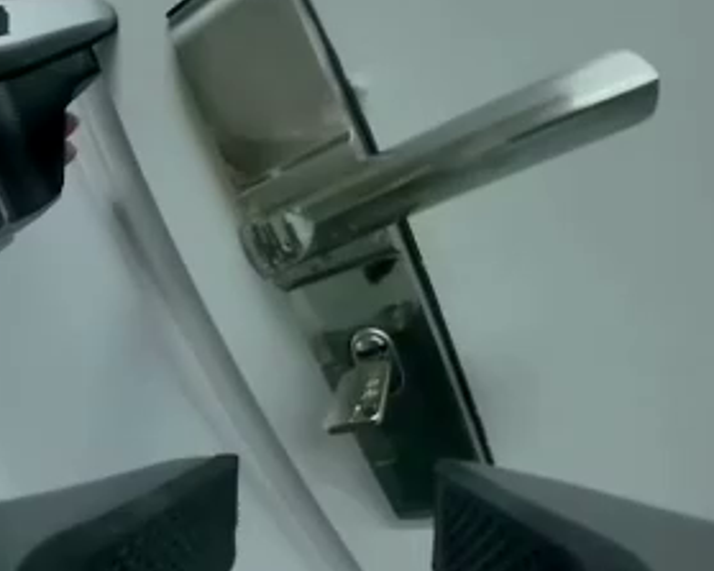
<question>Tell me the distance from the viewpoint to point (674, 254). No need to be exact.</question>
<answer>15 cm.</answer>
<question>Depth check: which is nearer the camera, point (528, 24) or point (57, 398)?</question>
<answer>Point (528, 24).</answer>
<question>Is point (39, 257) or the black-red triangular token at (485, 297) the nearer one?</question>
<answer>I can't see the black-red triangular token here.</answer>
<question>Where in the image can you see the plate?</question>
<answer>(277, 93)</answer>
